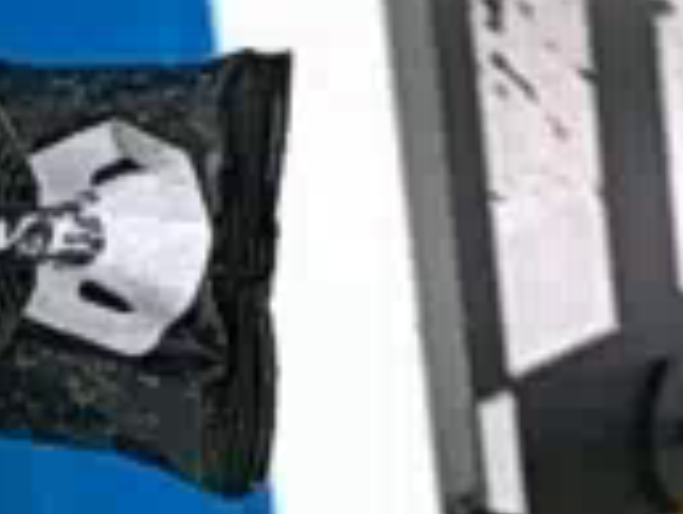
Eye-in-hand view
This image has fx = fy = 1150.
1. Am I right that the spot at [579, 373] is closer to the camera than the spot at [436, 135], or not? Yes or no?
no
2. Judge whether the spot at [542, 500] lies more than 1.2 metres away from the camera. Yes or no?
yes
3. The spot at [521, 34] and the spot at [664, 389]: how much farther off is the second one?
0.38 metres
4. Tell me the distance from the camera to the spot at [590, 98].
2.22 metres
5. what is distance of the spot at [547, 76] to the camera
2.10 metres
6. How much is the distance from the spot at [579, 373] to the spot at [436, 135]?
0.63 metres
